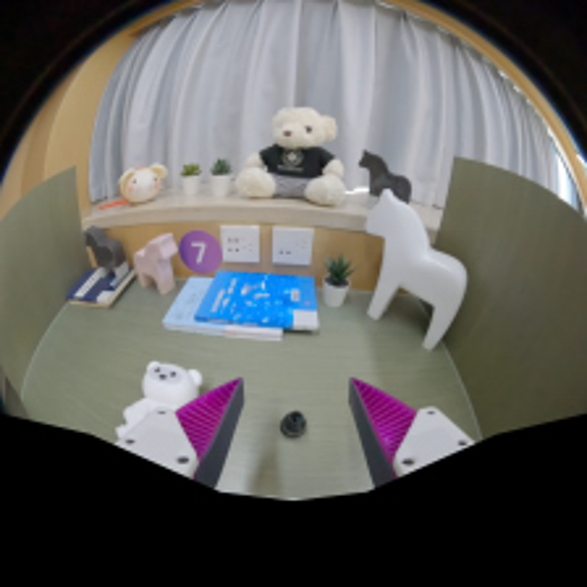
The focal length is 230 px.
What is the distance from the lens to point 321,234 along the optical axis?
0.484 m

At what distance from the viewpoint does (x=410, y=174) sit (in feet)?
2.473

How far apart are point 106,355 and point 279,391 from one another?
0.351 m

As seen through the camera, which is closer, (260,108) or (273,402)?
(273,402)

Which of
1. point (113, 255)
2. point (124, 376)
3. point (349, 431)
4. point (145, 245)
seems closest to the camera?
point (349, 431)

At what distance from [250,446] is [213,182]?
0.560m

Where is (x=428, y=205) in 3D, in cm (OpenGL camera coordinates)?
(59.7, 38.7, -83.7)

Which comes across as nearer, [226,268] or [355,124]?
[226,268]

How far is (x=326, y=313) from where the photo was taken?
0.488 meters

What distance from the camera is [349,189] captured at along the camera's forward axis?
31.69 inches

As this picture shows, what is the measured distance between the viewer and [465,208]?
341mm

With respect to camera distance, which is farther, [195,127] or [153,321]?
[195,127]

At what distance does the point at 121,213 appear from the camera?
0.450 metres

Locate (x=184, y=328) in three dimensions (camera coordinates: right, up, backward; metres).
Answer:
(-0.212, -0.070, -0.406)

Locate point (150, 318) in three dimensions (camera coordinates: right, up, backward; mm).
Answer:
(-311, -56, -426)

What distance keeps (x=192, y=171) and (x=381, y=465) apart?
27.02 inches

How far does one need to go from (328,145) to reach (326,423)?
834mm

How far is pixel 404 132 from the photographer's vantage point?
66.3 cm

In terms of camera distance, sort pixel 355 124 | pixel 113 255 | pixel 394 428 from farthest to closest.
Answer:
pixel 355 124, pixel 113 255, pixel 394 428

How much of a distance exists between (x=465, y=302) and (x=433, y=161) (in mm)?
744

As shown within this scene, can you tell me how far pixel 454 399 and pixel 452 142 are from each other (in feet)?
3.427

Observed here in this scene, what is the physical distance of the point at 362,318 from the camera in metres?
0.480

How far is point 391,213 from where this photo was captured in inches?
14.84
